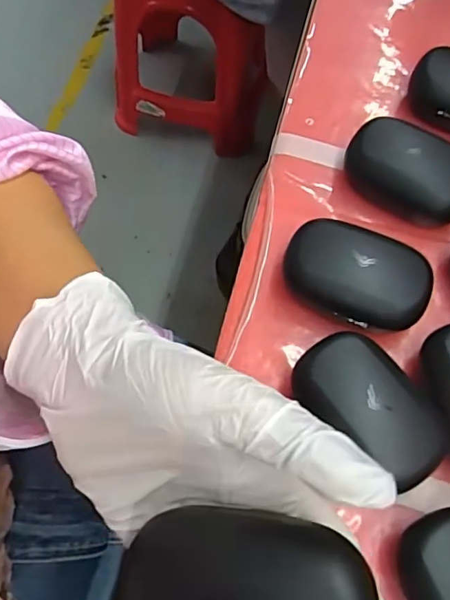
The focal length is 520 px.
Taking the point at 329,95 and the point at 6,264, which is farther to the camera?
the point at 329,95

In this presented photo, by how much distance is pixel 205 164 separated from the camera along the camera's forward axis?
135.8cm

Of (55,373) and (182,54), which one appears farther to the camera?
(182,54)

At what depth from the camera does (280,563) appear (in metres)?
0.168

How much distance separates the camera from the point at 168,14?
1472mm

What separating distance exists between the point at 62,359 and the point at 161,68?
1465 mm

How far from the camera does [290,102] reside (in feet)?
1.356

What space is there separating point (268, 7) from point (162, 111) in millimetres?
391

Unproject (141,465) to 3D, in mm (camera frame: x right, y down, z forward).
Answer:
(-30, 60, 188)

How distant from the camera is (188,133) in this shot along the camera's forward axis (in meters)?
1.333

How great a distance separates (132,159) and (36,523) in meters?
1.240

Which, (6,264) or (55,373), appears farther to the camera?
(6,264)

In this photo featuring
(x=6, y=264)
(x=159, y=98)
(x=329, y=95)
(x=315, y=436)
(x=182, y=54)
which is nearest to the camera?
(x=315, y=436)

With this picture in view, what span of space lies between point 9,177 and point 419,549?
268mm

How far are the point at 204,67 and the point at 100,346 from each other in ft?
4.717

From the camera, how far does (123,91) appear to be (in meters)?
1.285

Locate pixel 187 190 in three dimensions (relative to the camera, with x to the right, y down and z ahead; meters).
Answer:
(-0.101, -0.295, 1.415)

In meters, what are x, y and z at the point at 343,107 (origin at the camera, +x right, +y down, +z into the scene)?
(0.088, -0.144, 0.394)

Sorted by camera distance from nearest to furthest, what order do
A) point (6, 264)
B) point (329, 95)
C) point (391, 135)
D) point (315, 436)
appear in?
point (315, 436) < point (6, 264) < point (391, 135) < point (329, 95)

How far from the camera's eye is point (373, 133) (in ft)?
1.146

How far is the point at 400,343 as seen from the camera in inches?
12.64

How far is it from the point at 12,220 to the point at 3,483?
0.137m

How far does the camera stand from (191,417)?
166mm
